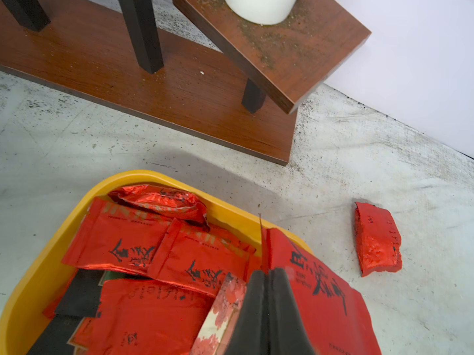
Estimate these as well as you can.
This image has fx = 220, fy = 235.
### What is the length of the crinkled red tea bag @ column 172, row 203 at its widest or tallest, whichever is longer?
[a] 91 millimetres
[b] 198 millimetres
[a] 91 millimetres

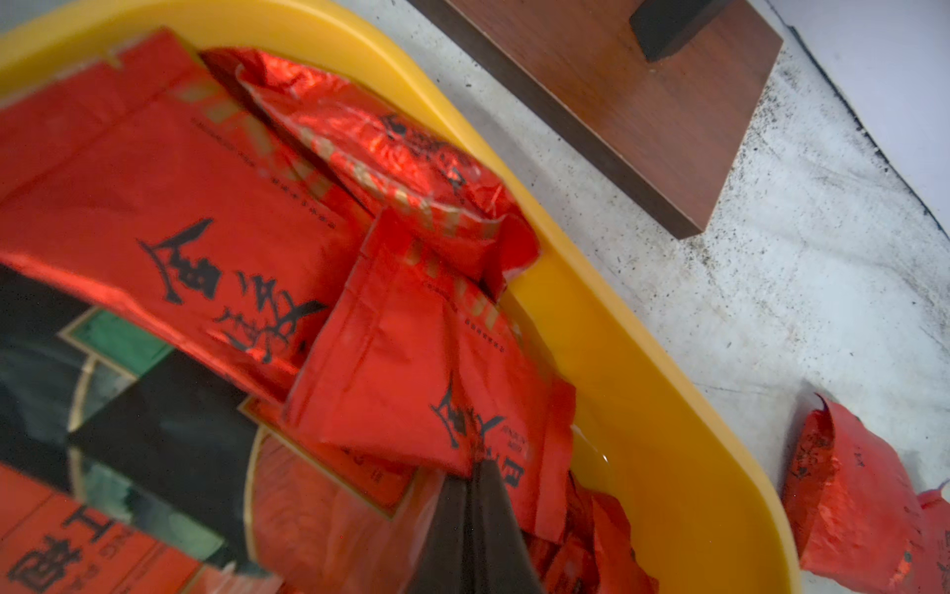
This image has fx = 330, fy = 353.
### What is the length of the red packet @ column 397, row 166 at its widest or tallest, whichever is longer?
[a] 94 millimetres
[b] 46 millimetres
[a] 94 millimetres

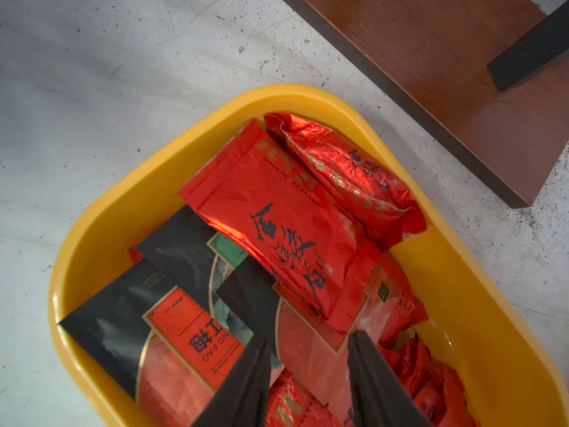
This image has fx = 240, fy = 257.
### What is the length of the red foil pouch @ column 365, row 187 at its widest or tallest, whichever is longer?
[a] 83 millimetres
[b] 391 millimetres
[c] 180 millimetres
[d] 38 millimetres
[a] 83 millimetres

